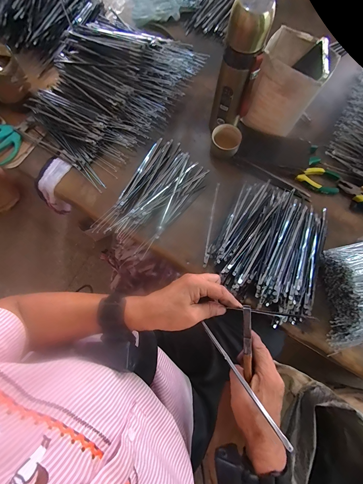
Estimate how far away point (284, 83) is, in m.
0.406
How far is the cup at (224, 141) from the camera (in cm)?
50.5
